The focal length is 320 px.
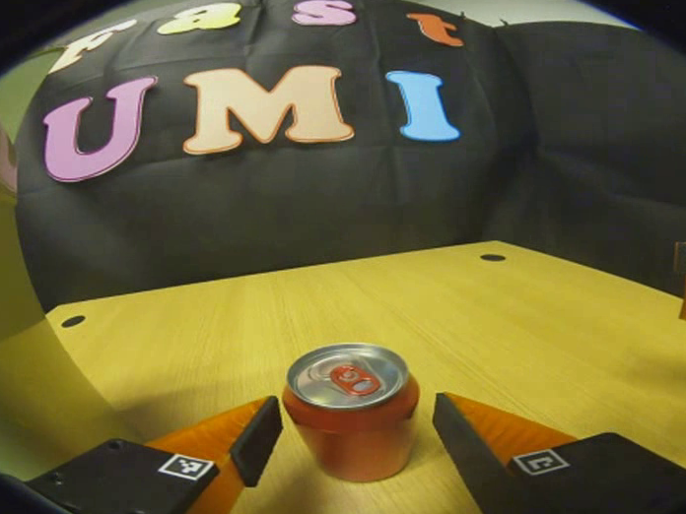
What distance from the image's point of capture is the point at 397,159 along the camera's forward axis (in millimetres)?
705

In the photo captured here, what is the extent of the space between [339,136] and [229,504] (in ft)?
2.360

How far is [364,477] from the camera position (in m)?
0.137

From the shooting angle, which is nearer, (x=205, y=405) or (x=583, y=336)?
(x=205, y=405)

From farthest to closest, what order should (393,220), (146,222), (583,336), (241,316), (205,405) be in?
(393,220) > (146,222) > (241,316) > (583,336) > (205,405)

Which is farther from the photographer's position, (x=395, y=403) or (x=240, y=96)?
(x=240, y=96)

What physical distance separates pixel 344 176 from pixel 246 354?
0.502 m

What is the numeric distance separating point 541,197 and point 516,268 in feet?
1.014

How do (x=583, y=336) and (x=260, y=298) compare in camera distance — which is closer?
(x=583, y=336)

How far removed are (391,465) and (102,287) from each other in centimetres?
74.2

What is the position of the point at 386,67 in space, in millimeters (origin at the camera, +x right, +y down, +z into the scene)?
(104, -556, 650)

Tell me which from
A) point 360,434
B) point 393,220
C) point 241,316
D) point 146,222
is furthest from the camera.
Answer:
point 393,220

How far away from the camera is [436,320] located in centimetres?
37.7

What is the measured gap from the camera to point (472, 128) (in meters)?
0.707

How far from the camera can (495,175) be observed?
742 mm

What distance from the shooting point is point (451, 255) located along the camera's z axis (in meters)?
0.705

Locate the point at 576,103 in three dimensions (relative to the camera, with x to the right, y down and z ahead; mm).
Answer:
(631, -509, 573)

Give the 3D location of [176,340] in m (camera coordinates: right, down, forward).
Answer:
(-0.228, 0.123, 0.364)

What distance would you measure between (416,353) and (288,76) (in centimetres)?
69.1

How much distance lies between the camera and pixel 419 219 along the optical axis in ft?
2.478

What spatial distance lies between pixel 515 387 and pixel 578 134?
0.791 meters

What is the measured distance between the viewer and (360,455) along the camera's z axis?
12.4cm

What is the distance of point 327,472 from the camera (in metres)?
0.145
